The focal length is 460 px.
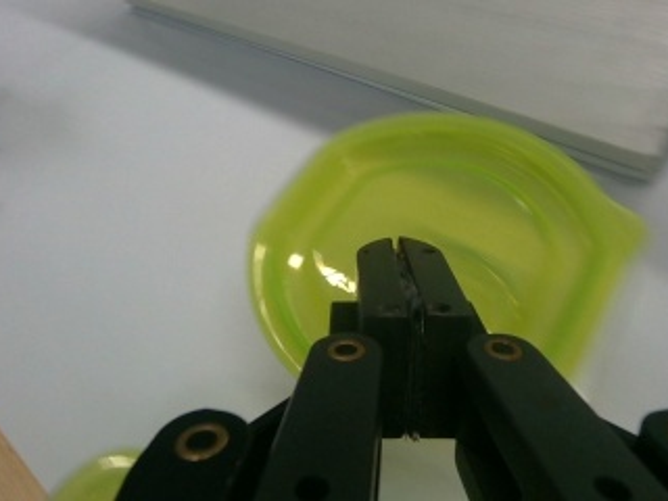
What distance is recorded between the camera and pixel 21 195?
0.291m

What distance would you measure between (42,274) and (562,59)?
29.6 centimetres

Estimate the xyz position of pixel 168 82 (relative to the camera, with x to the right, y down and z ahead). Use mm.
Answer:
(-112, -114, 311)

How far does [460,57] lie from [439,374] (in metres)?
0.208

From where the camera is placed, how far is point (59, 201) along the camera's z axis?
0.280 m

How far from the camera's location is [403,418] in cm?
7.9

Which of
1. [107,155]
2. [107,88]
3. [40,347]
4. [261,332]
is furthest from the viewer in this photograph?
[107,88]

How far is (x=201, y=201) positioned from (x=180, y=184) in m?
0.021

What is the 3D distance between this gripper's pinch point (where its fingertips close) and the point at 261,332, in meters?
0.107

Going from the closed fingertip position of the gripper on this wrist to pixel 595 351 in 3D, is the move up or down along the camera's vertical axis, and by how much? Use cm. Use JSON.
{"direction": "down", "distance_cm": 3.2}

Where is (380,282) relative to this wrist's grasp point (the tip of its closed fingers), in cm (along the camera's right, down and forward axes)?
(-0.5, 0.0, -2.2)

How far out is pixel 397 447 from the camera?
168 millimetres

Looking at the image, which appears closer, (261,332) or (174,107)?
(261,332)

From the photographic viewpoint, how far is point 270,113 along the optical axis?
27.2 cm

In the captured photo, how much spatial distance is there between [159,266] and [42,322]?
0.067m

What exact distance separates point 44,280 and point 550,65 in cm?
28.7

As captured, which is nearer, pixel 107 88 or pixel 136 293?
pixel 136 293

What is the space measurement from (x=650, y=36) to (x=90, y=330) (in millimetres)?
311

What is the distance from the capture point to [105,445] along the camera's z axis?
0.644ft

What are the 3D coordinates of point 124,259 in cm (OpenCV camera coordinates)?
(-11.0, 0.5, 24.5)

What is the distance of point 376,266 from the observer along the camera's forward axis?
0.098 meters

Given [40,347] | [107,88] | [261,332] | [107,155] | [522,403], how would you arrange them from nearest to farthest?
1. [522,403]
2. [261,332]
3. [40,347]
4. [107,155]
5. [107,88]

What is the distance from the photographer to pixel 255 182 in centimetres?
24.8

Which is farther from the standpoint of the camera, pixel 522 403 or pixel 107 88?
pixel 107 88

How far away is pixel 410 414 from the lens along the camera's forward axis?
7.9 cm

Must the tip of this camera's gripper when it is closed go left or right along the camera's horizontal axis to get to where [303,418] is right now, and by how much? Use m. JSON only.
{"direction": "left", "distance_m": 0.018}

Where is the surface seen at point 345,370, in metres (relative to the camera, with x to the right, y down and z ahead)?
(0.002, 0.018, 0.067)
